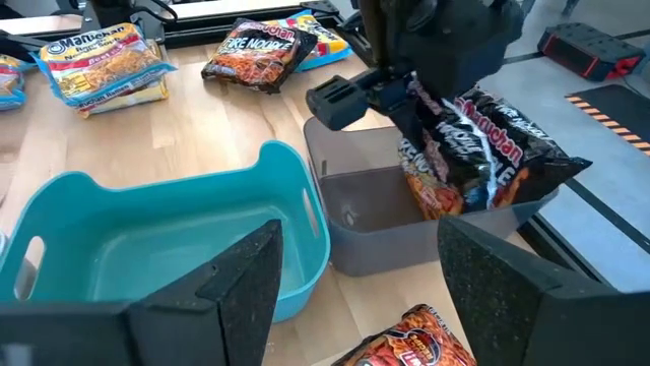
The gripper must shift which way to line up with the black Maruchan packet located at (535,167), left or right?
right
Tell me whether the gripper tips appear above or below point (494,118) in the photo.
below
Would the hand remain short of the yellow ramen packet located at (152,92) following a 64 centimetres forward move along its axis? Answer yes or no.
no
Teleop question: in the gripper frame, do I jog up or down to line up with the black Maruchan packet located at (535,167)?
down
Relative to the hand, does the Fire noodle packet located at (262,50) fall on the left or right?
left
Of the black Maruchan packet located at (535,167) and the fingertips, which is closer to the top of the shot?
the black Maruchan packet located at (535,167)
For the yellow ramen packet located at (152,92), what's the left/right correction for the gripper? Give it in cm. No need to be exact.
24 centimetres to the left
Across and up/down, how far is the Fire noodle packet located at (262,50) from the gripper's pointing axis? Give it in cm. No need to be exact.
10 centimetres to the left, 7 centimetres up
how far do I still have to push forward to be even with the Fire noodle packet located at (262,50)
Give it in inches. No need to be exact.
about 16 inches
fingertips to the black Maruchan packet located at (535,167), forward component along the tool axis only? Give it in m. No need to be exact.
about 0.15 metres
